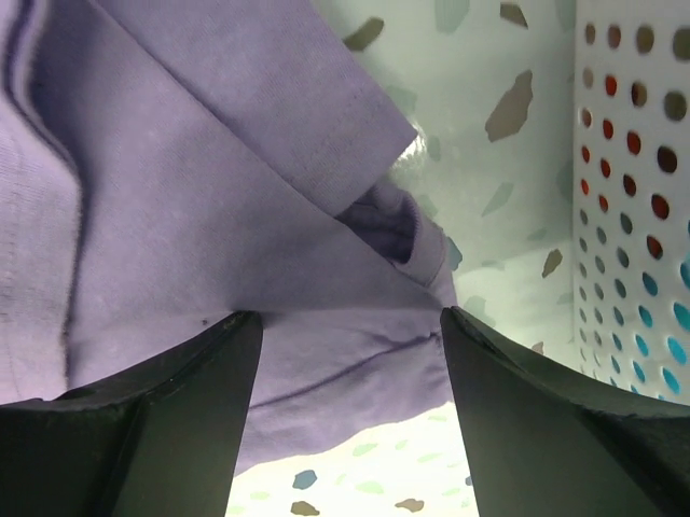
Input: Does the cloth at x=216, y=162 lie on the left-hand or right-hand side of the gripper?
1: right 2: left
Output: 2
Input: How far back from the lens is the cloth at x=216, y=162?
1: 11.8 centimetres 2: 8.1 centimetres 3: 5.5 centimetres
Output: 1
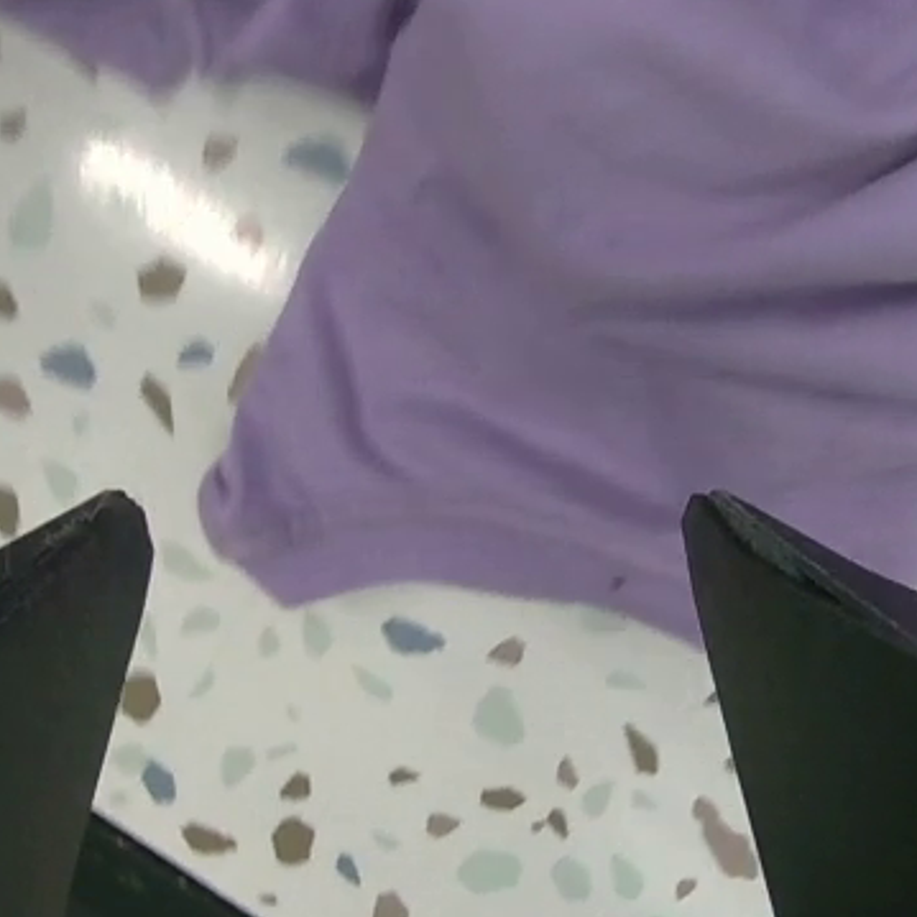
Input: Does the cloth at x=734, y=223 lie on the left-hand or right-hand side of the gripper?
1: right 2: left
Output: 1
Input: How far back from the lens is the cloth at x=734, y=223?
1: 37.2 centimetres 2: 19.1 centimetres
Output: 2
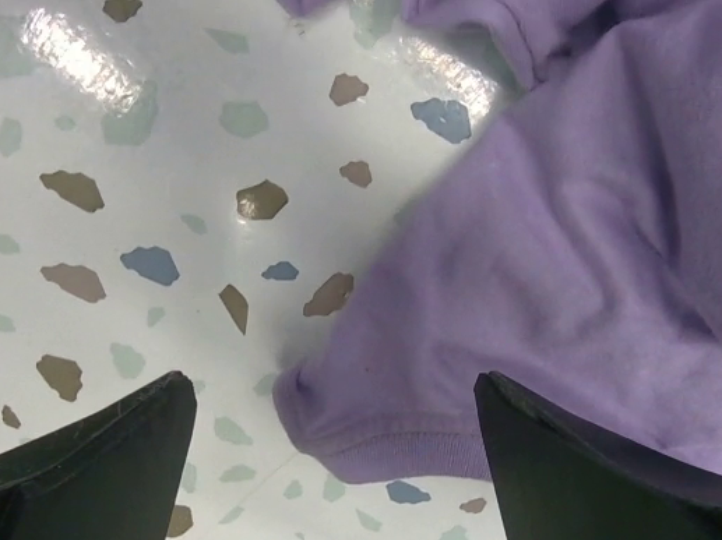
Input: Does the shirt at x=606, y=254 lie on the left-hand or right-hand side of the gripper?
1: right 2: left
Output: 1
Input: How far back from the lens is the shirt at x=606, y=254?
1: 15.8 centimetres 2: 5.6 centimetres 3: 9.4 centimetres
Output: 1
